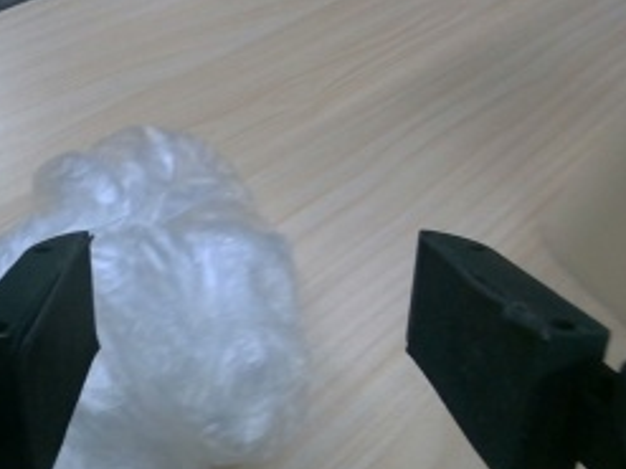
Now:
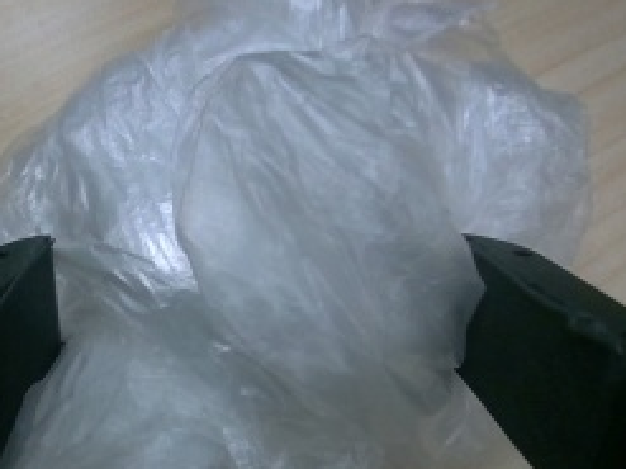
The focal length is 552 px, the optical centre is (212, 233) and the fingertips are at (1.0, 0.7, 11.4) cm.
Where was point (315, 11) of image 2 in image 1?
[111, 203]
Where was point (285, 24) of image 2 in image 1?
[94, 212]
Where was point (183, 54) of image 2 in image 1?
[32, 235]
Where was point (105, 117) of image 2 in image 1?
out of view
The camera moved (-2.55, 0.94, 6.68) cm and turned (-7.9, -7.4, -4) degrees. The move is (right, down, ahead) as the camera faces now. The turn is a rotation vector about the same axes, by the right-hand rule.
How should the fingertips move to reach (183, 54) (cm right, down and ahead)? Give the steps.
Same point in image 1: (32, 235)
Lens distortion: small
With the camera's turn undone = (32, 235) rotated by (7.9, 7.4, 4) degrees = (110, 150)
Shift in y = 150 - 54 = 96 px
Pixels from centre = 150 - 233 = -83 px
Depth = (focal length * move down - pixels from centre * move ahead) / shift = (552 * 0.94 - (-83) * 6.68) / 96 = (518.88 - (-554.44)) / 96 = 1073.32 / 96 = 11.2 cm
Right of the camera = (x - centre x) * depth / focal length = (183 - 212) * 11.2 / 552 = -0.6 cm
Down from the camera = (y - centre y) * depth / focal length = (54 - 233) * 11.2 / 552 = -3.6 cm
From the fingertips = (right, down, depth) - fingertips = (-0.6, -3.6, 11.2) - (1.0, 0.7, 11.4) = (-1.6, -4.3, -0.2) cm
Would closing now pinch that exact spot? no
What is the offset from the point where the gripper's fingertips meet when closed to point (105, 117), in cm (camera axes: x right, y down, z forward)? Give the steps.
Same point in image 1: out of view, so can't triangulate
Depth by eye ~ 10.6 cm
Right of the camera = (x - centre x) * depth / focal length = (105 - 212) * 10.6 / 552 = -2.1 cm
Down from the camera = (y - centre y) * depth / focal length = (117 - 233) * 10.6 / 552 = -2.2 cm
From the fingertips = (right, down, depth) - fingertips = (-2.1, -2.2, 10.6) - (1.0, 0.7, 11.4) = (-3.1, -2.9, -0.8) cm
Would closing now pinch that exact spot? no
